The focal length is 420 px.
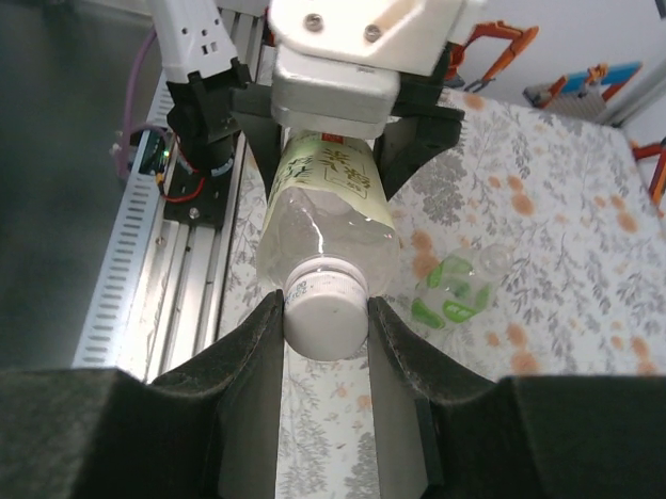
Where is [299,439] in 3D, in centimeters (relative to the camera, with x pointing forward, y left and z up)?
(42.5, 3.4, -19.4)

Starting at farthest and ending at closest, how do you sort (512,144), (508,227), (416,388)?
1. (512,144)
2. (508,227)
3. (416,388)

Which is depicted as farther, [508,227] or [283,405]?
[508,227]

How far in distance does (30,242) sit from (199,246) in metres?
0.175

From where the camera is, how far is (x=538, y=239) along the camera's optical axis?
0.632m

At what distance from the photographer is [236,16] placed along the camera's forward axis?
69.5 centimetres

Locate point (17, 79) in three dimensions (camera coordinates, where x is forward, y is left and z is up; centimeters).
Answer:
(53.5, 40.6, 21.9)

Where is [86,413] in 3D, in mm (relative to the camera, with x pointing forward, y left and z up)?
(35, 20, -14)

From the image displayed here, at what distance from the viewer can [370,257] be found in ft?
0.567

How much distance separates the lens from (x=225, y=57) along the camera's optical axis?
0.410m

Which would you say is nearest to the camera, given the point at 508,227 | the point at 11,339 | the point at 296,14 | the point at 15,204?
the point at 296,14

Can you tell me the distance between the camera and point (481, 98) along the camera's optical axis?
29.77 inches

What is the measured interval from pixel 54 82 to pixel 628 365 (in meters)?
0.858

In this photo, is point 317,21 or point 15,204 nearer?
point 317,21

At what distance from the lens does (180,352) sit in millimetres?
436

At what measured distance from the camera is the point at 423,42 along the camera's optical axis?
128mm

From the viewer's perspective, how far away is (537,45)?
73.8cm

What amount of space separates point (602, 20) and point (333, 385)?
73.3cm

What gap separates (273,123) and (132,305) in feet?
1.051

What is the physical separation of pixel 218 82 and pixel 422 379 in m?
0.414

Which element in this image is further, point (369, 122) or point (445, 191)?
point (445, 191)

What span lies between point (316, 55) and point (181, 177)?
0.424 metres

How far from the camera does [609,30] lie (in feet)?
2.324
